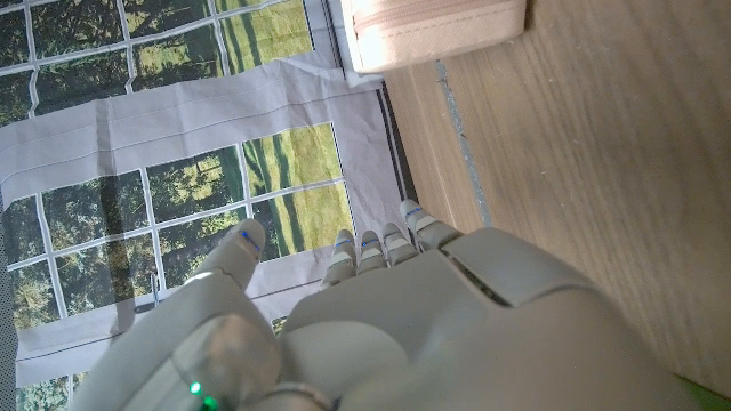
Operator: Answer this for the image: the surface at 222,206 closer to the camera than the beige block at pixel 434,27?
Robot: No
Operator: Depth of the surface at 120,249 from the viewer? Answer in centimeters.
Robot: 50 centimeters
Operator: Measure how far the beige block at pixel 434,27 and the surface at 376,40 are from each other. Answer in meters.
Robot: 0.03 meters
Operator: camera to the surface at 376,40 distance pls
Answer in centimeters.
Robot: 14 centimeters
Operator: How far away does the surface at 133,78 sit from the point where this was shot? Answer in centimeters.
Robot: 54 centimeters
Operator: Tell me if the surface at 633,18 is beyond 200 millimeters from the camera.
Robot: No
